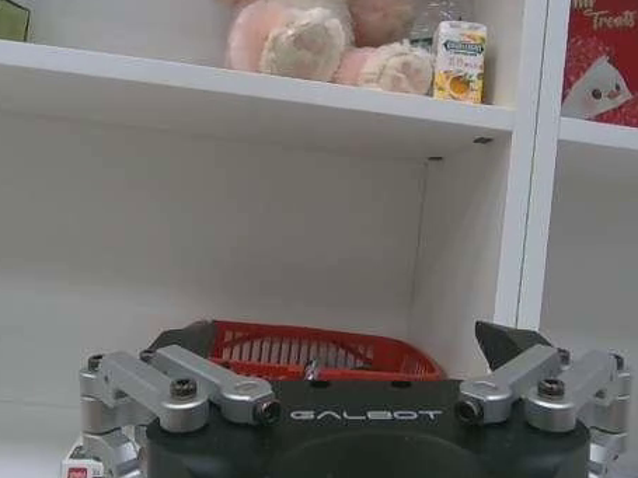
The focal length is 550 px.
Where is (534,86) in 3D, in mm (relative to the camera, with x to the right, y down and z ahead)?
(165, -117, 412)

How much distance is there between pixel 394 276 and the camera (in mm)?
642

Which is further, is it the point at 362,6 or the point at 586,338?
the point at 586,338

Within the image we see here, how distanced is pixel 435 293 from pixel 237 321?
224mm

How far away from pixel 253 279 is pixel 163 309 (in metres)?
0.105

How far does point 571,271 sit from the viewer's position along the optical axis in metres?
0.664

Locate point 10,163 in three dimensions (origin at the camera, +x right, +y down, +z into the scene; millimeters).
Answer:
(-343, -84, 598)

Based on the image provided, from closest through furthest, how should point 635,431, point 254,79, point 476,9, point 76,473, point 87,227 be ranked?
point 254,79 → point 76,473 → point 476,9 → point 87,227 → point 635,431

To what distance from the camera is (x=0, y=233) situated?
23.67 inches

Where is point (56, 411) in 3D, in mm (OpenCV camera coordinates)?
(-282, 185, 596)

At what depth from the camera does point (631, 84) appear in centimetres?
58.7

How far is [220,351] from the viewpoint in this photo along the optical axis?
1.992 ft

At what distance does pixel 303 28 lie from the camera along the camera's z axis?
0.394 m

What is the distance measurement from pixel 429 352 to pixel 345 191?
201mm

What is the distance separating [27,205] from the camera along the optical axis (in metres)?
0.602

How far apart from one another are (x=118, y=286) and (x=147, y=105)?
0.233 metres

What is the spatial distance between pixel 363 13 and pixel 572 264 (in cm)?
39.0

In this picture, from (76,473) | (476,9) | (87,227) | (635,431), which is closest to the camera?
(76,473)

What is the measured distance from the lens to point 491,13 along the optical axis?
47.9 cm

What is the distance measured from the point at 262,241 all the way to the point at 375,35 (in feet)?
0.838

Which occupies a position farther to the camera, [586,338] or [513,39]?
[586,338]

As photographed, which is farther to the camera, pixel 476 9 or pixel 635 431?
pixel 635 431

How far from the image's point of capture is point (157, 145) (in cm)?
61.1
